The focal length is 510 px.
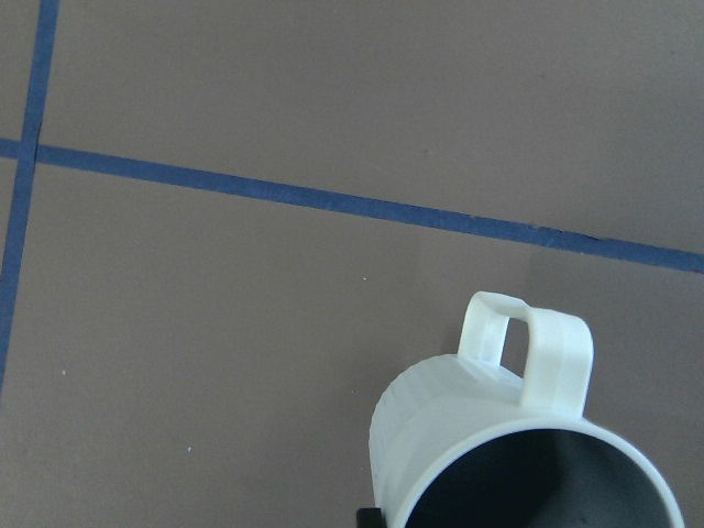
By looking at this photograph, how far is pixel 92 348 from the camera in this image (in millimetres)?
276

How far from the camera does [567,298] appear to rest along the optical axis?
268mm

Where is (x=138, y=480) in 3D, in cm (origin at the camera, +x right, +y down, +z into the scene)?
(-11.7, 11.6, 27.8)

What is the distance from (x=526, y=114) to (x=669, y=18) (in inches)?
3.50

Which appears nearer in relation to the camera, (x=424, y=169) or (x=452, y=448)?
(x=452, y=448)

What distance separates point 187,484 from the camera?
0.909 feet

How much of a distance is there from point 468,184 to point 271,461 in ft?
0.595

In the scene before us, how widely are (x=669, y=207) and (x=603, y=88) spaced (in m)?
0.071

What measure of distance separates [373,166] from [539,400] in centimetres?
14.7

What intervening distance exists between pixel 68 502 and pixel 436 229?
0.249 metres

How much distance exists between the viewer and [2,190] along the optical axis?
273mm

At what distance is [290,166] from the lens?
0.888ft

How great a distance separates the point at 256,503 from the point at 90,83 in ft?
0.794

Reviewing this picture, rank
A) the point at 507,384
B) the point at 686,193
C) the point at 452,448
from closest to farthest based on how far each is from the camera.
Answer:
the point at 452,448 → the point at 507,384 → the point at 686,193

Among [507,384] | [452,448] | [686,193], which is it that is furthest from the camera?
[686,193]

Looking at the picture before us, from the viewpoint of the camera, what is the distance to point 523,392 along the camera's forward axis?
17.7 centimetres

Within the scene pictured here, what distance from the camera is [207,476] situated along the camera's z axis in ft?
0.908

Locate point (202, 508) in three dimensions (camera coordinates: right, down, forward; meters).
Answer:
(-0.081, 0.131, 0.277)

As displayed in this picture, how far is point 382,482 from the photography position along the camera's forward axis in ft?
0.584

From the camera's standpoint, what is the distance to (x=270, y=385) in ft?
0.900

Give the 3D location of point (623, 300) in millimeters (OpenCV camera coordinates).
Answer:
(142, 18, 268)

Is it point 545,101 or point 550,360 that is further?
point 545,101
